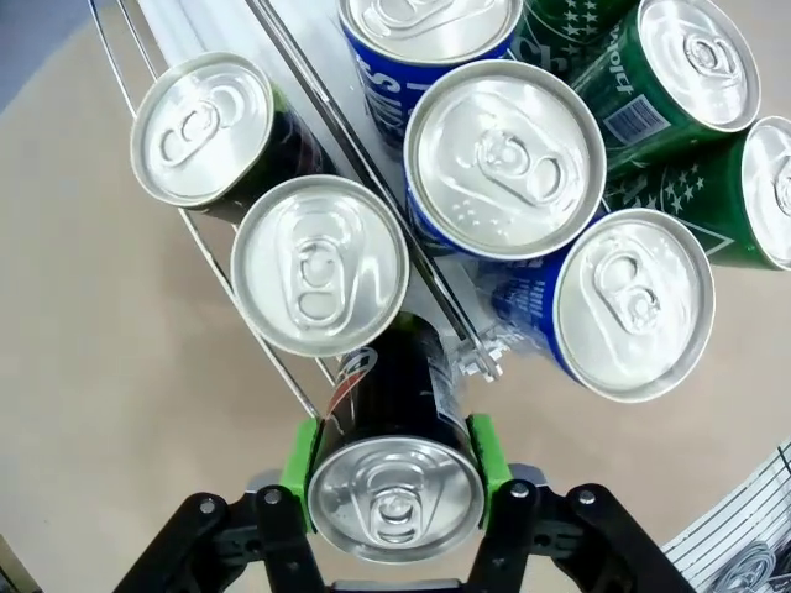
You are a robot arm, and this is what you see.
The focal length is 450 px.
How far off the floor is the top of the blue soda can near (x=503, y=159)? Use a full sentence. Measured up from the floor, the highest point of the blue soda can near (x=503, y=159) is at 145 mm.
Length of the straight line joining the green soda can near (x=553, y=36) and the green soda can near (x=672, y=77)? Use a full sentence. Measured in 3D, the distance from the green soda can near (x=553, y=36) to the green soda can near (x=672, y=77) is 68 mm.
